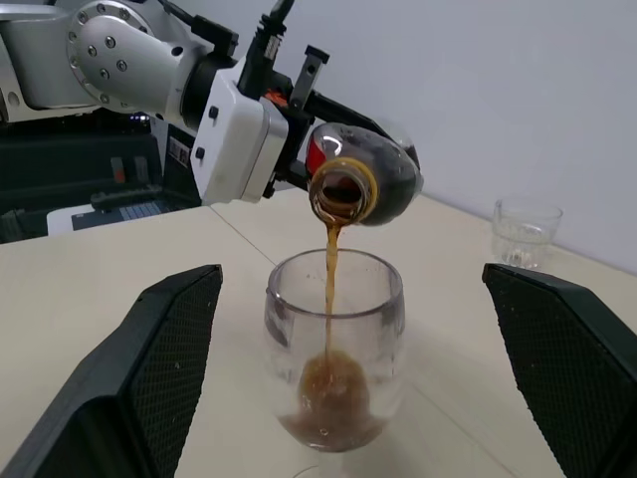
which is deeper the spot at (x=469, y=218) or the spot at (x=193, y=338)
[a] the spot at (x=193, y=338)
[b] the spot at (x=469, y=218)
b
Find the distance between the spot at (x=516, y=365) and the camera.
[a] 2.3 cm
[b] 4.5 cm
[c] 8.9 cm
c
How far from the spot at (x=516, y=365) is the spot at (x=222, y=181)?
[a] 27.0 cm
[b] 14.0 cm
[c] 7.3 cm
b
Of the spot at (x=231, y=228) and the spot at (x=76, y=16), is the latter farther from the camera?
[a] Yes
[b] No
b
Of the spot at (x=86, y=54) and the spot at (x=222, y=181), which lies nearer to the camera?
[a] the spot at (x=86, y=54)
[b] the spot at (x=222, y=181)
b
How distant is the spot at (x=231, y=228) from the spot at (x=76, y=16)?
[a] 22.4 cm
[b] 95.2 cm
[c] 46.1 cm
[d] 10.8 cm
c
